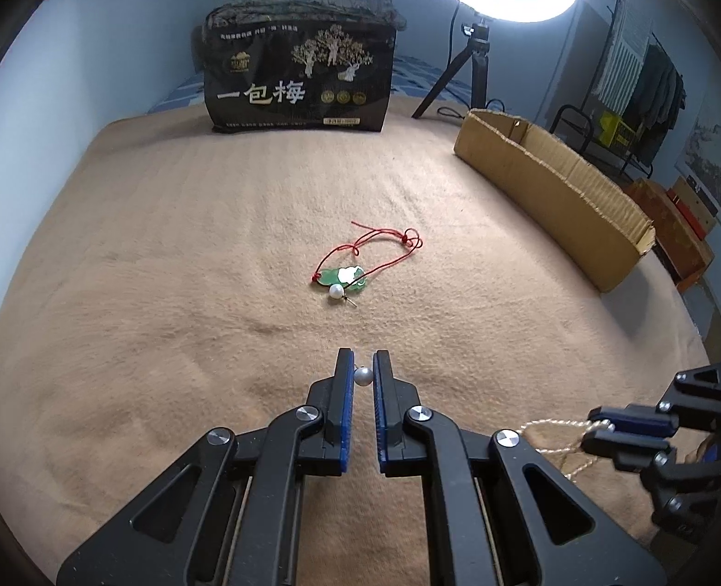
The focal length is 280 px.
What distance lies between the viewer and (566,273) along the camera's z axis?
0.218 metres

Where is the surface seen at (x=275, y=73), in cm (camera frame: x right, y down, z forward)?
(-10.4, -26.5, 25.8)

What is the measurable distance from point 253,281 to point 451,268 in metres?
0.138

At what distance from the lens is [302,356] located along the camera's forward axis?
149 millimetres

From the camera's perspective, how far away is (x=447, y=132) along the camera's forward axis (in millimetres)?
373

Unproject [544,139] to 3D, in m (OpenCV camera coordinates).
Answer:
(0.286, -0.235, 0.324)

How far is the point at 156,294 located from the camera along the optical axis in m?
0.155

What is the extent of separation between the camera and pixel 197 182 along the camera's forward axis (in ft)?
0.745

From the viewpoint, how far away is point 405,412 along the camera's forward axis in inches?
3.20

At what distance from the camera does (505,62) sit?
1214 millimetres

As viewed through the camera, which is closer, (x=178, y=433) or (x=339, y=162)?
(x=178, y=433)

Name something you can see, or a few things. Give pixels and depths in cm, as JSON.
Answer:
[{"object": "blanket", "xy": [176, 272], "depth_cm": 16.7}]

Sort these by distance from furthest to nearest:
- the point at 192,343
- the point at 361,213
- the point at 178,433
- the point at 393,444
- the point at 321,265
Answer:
the point at 361,213 > the point at 321,265 > the point at 192,343 > the point at 178,433 > the point at 393,444

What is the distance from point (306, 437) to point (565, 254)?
28.7cm

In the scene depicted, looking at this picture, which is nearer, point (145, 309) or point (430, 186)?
point (145, 309)

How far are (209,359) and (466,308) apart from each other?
0.531ft

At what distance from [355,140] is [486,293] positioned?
238 mm

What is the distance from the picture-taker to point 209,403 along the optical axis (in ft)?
0.412
